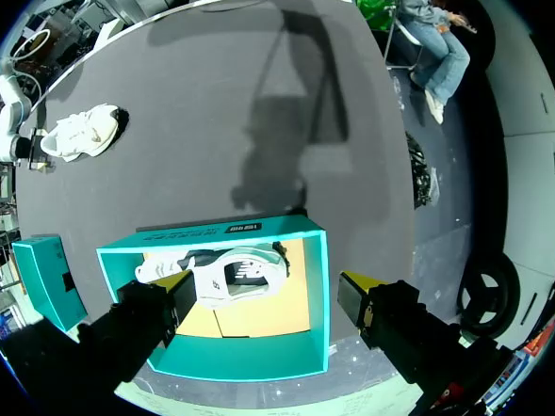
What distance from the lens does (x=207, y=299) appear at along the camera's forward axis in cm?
28.1

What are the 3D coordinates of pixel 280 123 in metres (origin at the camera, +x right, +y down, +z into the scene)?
(0.006, -0.163, 0.363)

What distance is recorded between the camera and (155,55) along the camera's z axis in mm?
318

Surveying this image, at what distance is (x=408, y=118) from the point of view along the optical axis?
3.804 feet

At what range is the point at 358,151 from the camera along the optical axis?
0.378 m

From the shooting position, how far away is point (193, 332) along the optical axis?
0.394 m

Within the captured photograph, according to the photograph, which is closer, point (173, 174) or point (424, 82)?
point (173, 174)

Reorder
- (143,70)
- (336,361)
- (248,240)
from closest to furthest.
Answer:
(248,240), (143,70), (336,361)

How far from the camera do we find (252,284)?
336mm

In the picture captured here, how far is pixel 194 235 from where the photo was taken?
29.2 centimetres

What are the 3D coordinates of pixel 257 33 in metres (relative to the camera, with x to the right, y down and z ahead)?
(-0.046, -0.409, 0.332)

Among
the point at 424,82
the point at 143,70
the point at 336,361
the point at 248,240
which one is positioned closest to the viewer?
the point at 248,240

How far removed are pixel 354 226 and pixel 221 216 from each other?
271 millimetres

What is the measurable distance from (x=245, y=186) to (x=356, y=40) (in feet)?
1.544

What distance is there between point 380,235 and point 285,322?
0.291 meters

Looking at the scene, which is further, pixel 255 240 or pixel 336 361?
pixel 336 361

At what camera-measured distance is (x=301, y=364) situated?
0.305m

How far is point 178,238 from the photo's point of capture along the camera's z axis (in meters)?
0.282

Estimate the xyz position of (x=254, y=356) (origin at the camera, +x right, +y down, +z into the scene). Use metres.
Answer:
(-0.048, 0.320, 0.341)

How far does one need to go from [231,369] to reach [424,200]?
125.8 cm

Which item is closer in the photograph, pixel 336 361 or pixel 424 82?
pixel 424 82

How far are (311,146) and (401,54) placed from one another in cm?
177.9

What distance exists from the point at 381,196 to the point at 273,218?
0.239 meters
